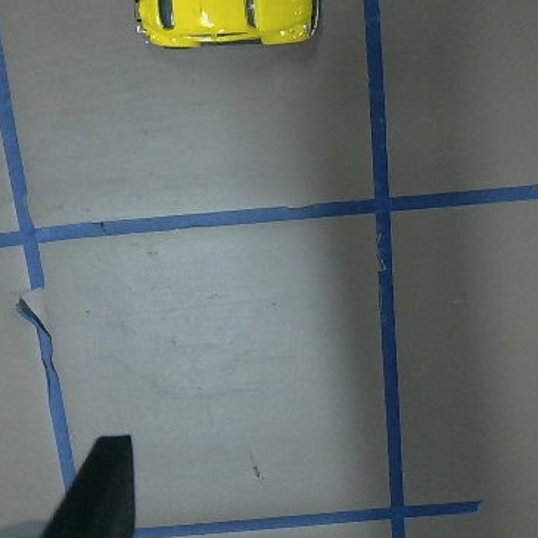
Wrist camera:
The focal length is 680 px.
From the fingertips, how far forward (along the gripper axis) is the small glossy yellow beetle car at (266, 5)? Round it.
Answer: 0.27m
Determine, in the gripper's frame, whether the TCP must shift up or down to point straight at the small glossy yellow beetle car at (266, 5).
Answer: up
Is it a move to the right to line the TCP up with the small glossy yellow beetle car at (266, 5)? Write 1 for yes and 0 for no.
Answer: 0
